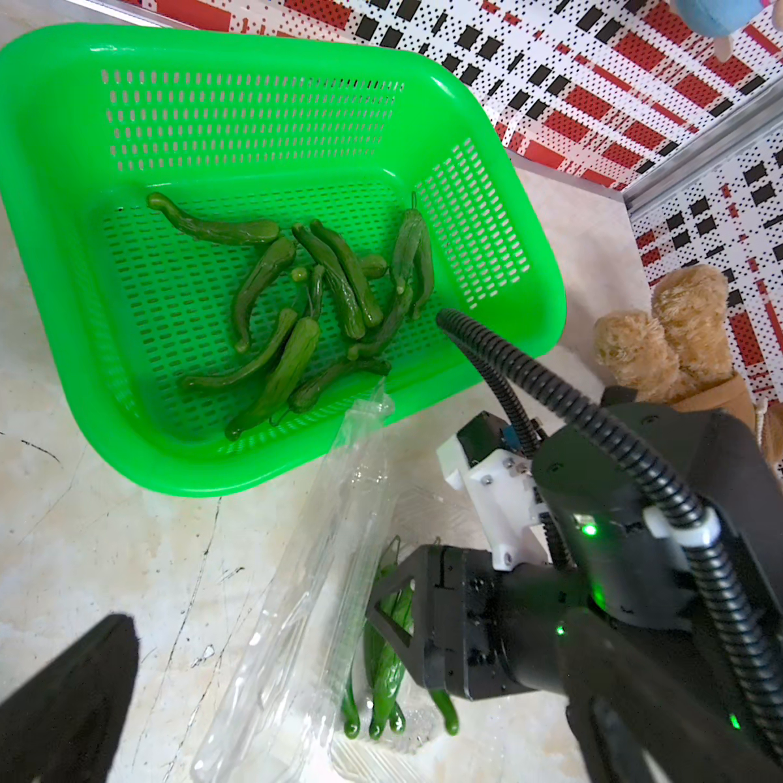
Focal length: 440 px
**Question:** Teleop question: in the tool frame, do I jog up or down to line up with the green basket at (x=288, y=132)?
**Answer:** up

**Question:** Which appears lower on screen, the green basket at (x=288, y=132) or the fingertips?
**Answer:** the fingertips

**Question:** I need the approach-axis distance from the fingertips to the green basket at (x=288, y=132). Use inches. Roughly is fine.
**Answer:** around 14 inches

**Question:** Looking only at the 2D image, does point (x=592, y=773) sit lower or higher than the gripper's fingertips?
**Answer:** lower

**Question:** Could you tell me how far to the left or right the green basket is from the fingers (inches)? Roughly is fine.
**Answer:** left 2 inches

